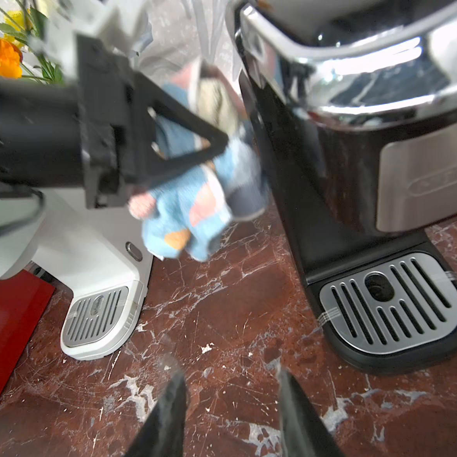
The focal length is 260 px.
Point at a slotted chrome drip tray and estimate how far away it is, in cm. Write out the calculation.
Position in the image: (392, 308)
Edge pixels: (334, 329), (454, 285)
Span in pixels = sqrt((454 - 334)^2 + (329 - 285)^2) = 128 px
Physical span: about 10.3 cm
Distance = focal length * physical span / span in pixels = 260 * 10.3 / 128 = 20.9 cm
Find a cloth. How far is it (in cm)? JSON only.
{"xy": [188, 209], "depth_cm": 17.6}
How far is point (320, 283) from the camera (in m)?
0.259
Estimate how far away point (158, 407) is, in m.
0.073
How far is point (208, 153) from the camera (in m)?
0.193
